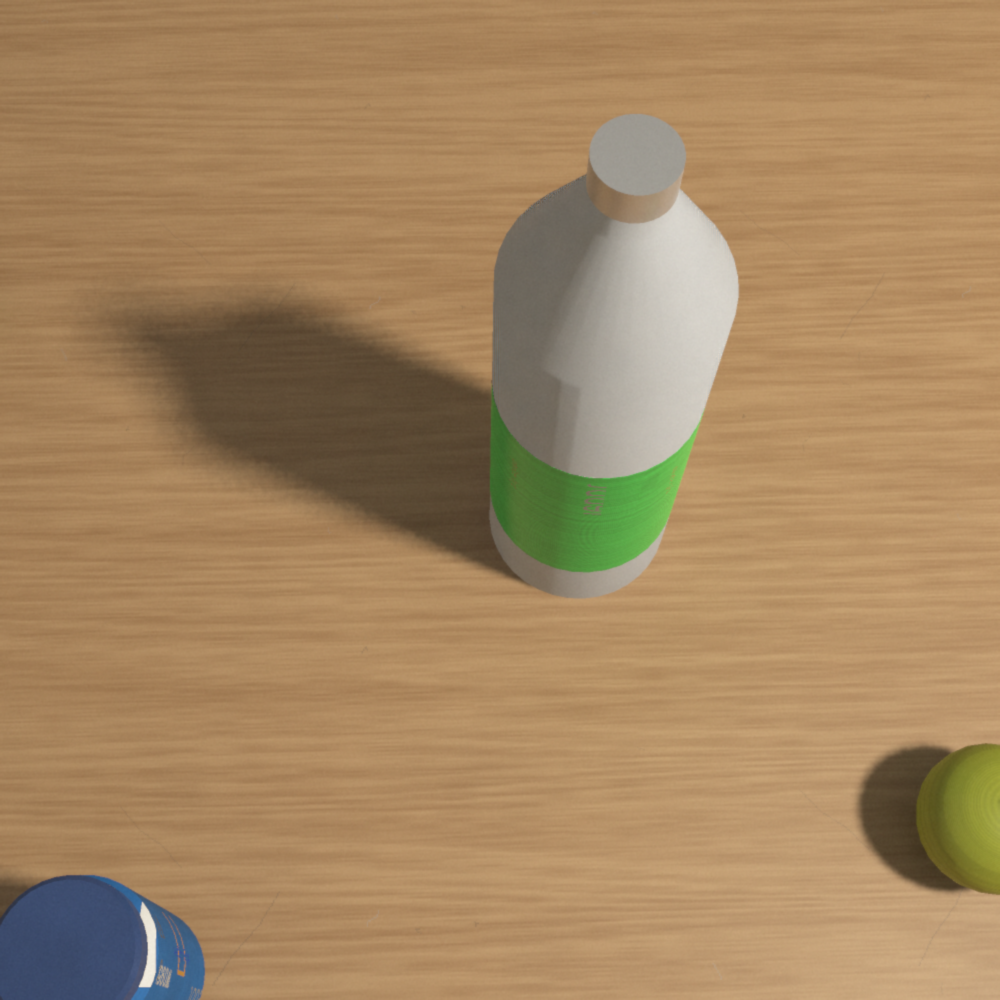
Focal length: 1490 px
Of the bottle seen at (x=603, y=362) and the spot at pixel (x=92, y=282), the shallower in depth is the bottle seen at (x=603, y=362).
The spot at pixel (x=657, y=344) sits 51 centimeters from the camera.
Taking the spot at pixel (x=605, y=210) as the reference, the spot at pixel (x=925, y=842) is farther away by 19 centimeters.
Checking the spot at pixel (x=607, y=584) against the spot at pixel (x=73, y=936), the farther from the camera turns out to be the spot at pixel (x=607, y=584).
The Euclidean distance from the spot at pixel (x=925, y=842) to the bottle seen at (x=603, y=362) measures 29 centimeters.
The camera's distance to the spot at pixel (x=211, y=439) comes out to 76 centimeters.
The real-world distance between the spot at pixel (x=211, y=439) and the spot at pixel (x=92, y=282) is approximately 12 centimeters.
